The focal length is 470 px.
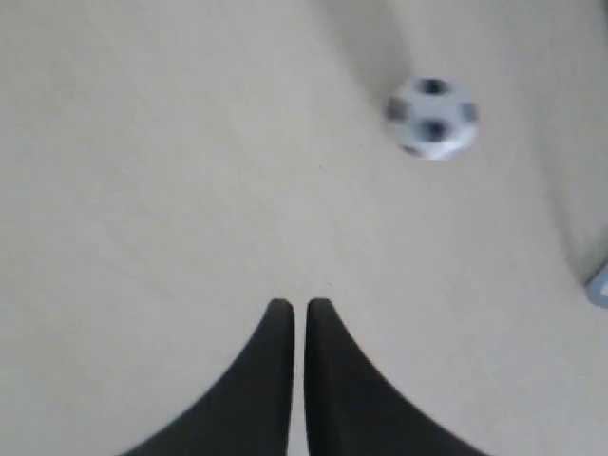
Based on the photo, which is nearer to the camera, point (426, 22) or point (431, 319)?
point (426, 22)

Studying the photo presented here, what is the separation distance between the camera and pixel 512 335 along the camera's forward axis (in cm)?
25.7

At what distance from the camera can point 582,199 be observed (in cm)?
25.8

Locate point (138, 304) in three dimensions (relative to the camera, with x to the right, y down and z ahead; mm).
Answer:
(-63, 36, 179)

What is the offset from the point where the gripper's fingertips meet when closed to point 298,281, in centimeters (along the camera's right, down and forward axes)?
(-0.1, 0.0, 8.3)

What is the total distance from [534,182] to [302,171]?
0.423 feet

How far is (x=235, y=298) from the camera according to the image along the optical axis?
19.3cm

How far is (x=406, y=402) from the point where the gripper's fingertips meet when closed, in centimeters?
4.9

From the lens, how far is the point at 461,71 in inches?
8.37

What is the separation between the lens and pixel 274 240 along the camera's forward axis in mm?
195

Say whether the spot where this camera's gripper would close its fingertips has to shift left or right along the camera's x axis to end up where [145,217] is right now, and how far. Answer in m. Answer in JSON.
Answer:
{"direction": "left", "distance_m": 0.057}

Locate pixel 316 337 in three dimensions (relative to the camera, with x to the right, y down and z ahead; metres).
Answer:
(0.003, 0.026, 0.095)

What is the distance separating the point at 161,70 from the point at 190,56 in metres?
0.01

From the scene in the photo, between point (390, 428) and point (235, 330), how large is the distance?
13.8 centimetres

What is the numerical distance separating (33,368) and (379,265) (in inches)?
5.66

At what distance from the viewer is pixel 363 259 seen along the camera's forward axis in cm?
21.3

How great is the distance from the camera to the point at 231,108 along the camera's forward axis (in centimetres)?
17.7

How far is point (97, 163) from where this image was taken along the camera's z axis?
6.46 inches

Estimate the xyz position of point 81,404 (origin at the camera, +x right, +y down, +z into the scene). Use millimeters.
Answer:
(-84, 74, 179)

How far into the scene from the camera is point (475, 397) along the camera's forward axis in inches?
10.01

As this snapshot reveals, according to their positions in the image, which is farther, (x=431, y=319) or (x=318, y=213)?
(x=431, y=319)

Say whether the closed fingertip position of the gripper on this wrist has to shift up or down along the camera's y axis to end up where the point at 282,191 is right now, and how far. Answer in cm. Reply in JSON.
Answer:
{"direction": "up", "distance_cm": 3.9}

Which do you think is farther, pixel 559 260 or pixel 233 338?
pixel 559 260

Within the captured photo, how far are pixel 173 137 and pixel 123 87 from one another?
2.3 cm

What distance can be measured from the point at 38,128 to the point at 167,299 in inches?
2.99

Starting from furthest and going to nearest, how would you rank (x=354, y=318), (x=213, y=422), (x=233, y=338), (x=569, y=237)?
(x=569, y=237)
(x=354, y=318)
(x=233, y=338)
(x=213, y=422)

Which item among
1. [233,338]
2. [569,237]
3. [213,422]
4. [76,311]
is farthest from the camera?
[569,237]
